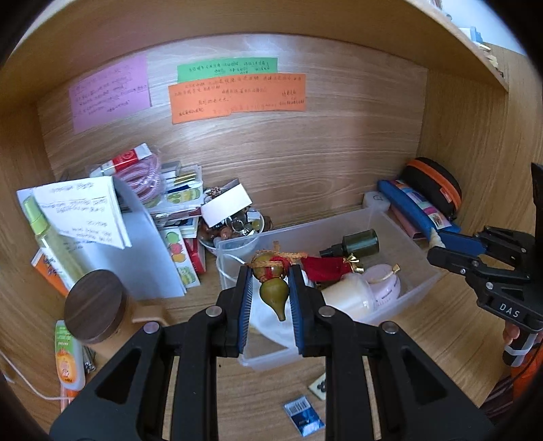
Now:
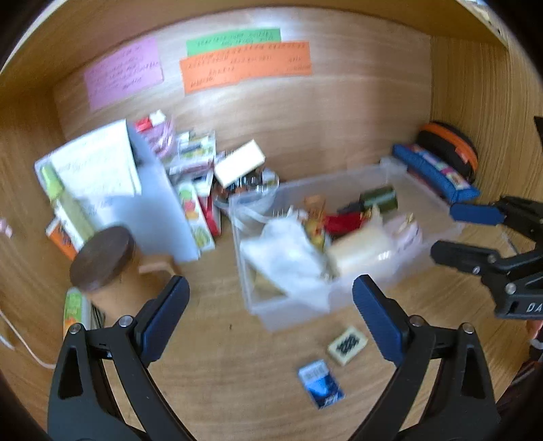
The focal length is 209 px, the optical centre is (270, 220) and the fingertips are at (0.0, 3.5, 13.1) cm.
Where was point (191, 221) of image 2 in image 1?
[178, 262]
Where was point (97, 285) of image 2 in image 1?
[97, 337]
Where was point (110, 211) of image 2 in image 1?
[96, 249]
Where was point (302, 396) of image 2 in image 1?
[288, 425]
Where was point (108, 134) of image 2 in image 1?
[94, 184]
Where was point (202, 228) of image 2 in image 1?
[188, 268]
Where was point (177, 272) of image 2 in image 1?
[168, 320]
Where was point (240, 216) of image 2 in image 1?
[226, 261]
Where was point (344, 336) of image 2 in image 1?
[323, 376]
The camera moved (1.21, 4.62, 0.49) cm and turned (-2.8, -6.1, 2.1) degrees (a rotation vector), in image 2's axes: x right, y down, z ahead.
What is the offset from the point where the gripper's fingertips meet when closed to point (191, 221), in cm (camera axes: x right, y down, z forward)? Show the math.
Same point in image 1: (178, 262)
Lens distortion: too large to triangulate
Depth by eye ≈ 26.8 cm
Right of the camera ≈ -10.7 cm
Down from the camera ≈ 0.2 cm
From the fingertips = (right, down, depth) − fingertips = (-10.7, 0.2, 26.8) − (0.0, 3.5, 13.1) = (-10.7, -3.3, 13.7) cm
Between the fingers? no
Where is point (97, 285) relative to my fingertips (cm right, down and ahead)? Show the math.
Same point in image 1: (97, 337)
Lens distortion: too large to triangulate
Depth by eye ≈ 12.7 cm
Right of the camera ≈ -14.9 cm
Down from the camera ≈ 5.7 cm
From the fingertips = (right, down, depth) − fingertips = (-14.9, 5.7, 12.7) − (0.0, 3.5, 13.1) = (-14.9, 2.2, -0.4) cm
Between the fingers? no
